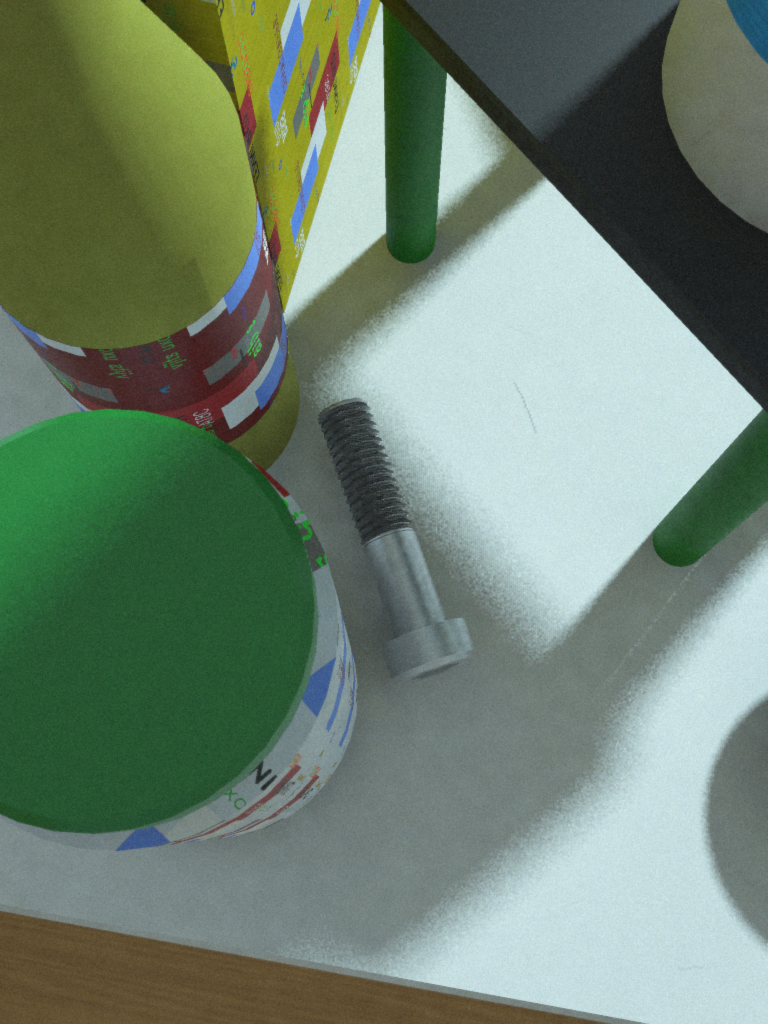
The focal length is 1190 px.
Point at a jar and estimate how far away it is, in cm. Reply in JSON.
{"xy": [160, 637], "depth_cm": 19.6}
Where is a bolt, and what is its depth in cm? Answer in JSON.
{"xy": [392, 550], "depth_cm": 32.7}
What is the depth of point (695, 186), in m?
0.236
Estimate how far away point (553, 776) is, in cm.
33.2
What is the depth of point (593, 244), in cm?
37.2
